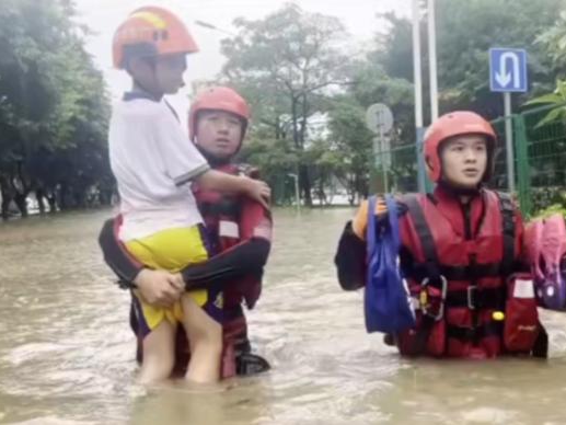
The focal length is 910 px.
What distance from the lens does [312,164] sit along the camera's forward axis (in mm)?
34108

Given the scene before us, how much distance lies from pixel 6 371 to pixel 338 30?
30.5m

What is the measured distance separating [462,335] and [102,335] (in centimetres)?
221

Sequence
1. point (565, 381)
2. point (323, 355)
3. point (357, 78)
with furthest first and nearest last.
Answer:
point (357, 78), point (323, 355), point (565, 381)

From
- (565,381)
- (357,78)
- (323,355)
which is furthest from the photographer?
(357,78)

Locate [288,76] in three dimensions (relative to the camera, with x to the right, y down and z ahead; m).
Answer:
(0.21, -5.09, 33.86)

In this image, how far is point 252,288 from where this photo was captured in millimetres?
3708

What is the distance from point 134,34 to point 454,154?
139cm

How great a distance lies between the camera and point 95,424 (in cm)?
310

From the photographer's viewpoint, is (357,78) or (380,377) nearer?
(380,377)

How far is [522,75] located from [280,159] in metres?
23.6

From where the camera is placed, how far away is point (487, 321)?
3.85 metres

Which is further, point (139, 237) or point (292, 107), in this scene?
point (292, 107)

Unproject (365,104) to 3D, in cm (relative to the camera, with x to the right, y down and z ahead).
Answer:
(288, -379, 3175)

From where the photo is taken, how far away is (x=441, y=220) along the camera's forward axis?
148 inches

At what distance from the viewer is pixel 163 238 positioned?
347 centimetres

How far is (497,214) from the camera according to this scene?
379cm

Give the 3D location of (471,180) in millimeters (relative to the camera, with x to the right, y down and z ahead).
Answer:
(786, -135, 3756)

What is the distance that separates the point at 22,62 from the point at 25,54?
28 centimetres

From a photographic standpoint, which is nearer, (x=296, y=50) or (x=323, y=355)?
(x=323, y=355)

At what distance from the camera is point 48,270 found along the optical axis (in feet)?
32.3

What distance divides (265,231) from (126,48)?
0.90m

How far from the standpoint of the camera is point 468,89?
95.1ft
